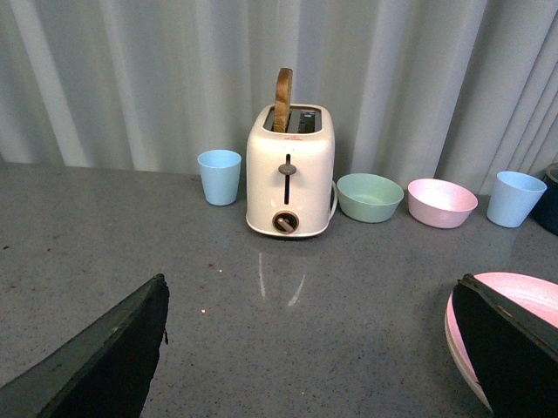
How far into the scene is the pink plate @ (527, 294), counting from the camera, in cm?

44.0 centimeters

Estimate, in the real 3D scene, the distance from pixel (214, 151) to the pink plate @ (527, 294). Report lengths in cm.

54.7 centimeters

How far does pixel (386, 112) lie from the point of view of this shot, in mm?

673 millimeters

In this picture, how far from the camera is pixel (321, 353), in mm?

383 millimeters

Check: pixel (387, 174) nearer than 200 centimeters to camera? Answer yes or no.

yes

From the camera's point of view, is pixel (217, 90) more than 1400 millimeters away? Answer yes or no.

no

